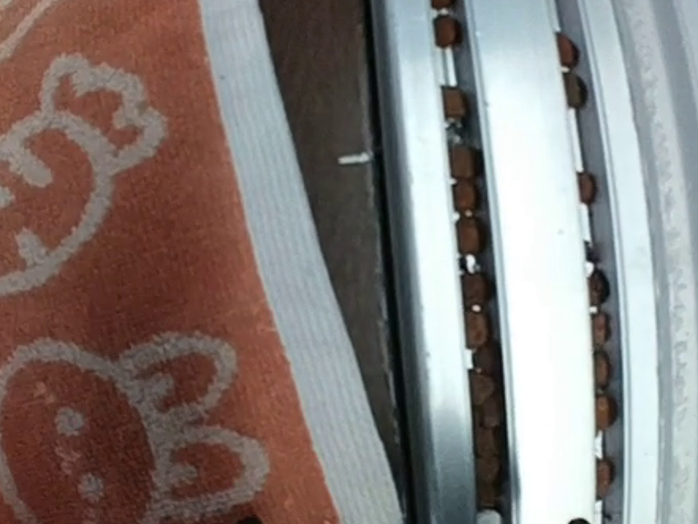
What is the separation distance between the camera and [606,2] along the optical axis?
111 millimetres

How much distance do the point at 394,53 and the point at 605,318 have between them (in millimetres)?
76

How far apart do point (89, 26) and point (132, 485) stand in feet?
0.332

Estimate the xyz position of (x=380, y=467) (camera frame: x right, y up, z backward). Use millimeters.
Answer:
(6, -42, -103)

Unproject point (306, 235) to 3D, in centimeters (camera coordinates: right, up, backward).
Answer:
(-0.8, 0.5, -10.4)

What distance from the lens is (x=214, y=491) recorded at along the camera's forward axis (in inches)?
4.04

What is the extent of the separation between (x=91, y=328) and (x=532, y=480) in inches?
3.98

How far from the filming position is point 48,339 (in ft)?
0.335

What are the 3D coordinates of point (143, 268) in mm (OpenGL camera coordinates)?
(-42, -1, -104)

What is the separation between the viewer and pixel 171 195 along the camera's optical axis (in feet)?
0.344

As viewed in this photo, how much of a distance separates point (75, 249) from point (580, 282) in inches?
4.28

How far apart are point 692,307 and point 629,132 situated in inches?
1.78

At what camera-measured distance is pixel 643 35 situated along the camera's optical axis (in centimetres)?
11.1

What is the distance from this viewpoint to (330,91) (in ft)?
0.354

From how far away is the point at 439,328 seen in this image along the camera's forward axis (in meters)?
0.107

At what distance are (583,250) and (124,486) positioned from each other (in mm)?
113

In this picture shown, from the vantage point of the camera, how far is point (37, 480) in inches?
3.97

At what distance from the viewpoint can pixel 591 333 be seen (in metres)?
0.109
